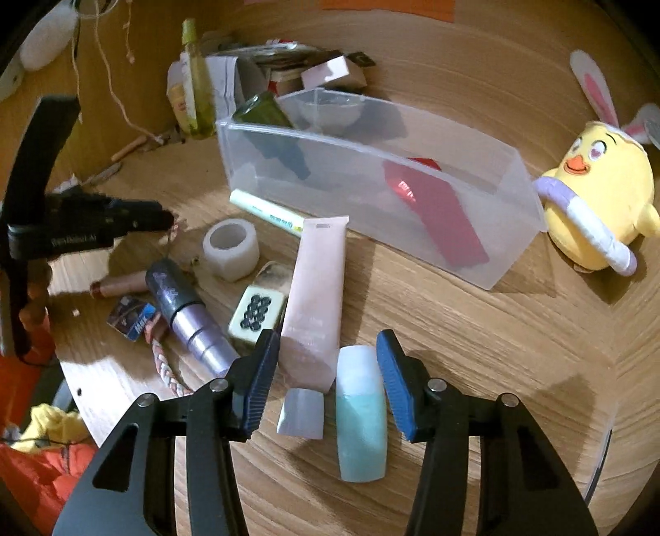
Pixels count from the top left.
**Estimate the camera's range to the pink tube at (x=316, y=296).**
13.9 cm

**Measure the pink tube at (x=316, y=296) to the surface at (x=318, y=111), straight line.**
26.3 cm

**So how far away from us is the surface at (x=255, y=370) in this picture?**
8.3 cm

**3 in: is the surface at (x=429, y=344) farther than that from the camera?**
Yes

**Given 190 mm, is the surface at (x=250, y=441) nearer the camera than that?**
Yes

